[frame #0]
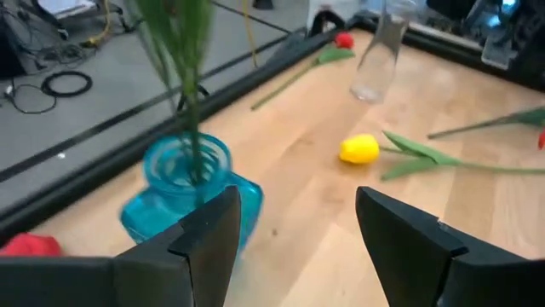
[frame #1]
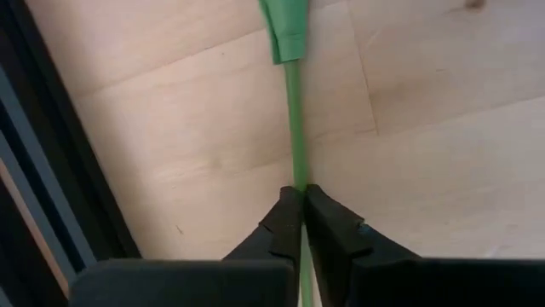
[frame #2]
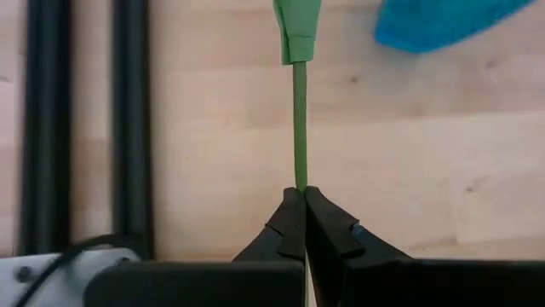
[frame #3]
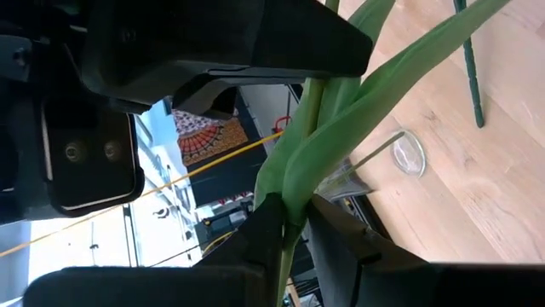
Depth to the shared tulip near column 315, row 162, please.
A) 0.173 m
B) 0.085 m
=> B) 0.085 m
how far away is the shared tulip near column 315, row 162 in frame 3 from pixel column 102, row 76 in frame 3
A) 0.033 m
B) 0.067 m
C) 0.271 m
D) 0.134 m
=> B) 0.067 m
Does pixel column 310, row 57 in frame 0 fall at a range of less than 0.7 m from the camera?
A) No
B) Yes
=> B) Yes
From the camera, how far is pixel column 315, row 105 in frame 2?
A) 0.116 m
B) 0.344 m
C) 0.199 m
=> C) 0.199 m
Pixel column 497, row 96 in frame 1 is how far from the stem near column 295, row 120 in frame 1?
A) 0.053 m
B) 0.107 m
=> A) 0.053 m
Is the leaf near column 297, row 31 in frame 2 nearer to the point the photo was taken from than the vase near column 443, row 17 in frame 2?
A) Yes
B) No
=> A) Yes
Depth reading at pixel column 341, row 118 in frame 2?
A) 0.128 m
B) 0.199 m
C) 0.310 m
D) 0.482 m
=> B) 0.199 m
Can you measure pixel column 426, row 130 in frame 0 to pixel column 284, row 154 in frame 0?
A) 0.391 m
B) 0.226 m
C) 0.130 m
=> B) 0.226 m
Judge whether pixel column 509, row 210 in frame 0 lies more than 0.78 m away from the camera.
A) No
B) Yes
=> A) No
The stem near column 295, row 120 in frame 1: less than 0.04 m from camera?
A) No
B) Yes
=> A) No
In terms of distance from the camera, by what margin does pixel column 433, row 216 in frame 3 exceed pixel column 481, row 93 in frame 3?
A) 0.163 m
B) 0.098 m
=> B) 0.098 m
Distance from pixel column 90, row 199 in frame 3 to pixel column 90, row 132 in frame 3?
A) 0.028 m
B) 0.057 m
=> A) 0.028 m
